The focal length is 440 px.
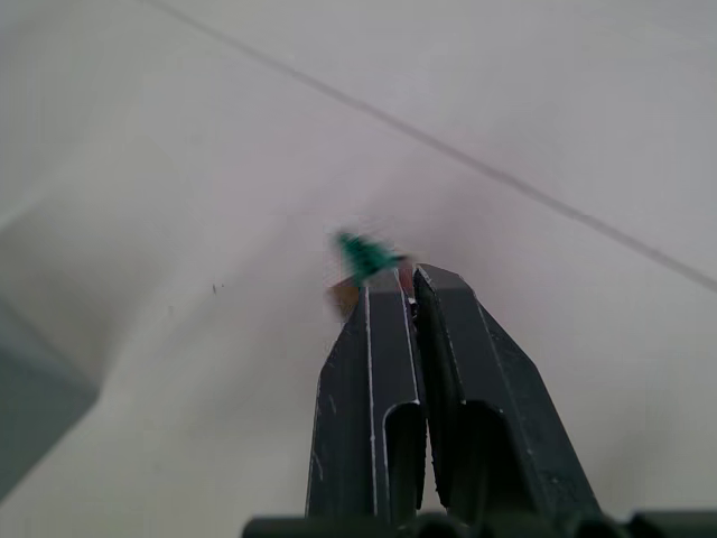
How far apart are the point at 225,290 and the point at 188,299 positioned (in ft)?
0.046

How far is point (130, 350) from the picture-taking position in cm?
15.3

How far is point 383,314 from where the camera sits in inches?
2.89

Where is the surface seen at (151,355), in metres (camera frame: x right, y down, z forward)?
(-0.071, 0.031, 0.151)

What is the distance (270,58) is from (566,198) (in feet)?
0.548

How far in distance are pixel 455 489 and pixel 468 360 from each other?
0.020 metres

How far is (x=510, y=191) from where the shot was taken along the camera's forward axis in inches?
7.00

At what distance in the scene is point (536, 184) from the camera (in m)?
0.179

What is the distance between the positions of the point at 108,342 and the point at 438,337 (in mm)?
134

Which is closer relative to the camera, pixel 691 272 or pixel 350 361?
pixel 350 361

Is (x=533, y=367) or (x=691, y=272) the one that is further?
(x=691, y=272)

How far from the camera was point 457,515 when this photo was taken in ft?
0.215

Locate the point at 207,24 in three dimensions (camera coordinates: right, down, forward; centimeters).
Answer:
(-8.8, -14.3, 25.5)

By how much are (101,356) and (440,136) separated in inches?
6.39

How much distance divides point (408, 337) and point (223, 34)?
9.67 inches

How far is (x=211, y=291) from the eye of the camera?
16.0 cm

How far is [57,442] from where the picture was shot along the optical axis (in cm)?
13.9

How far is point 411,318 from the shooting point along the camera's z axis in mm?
75

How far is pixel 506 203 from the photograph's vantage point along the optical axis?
175mm

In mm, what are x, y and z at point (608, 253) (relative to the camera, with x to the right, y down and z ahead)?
(94, -5, 163)
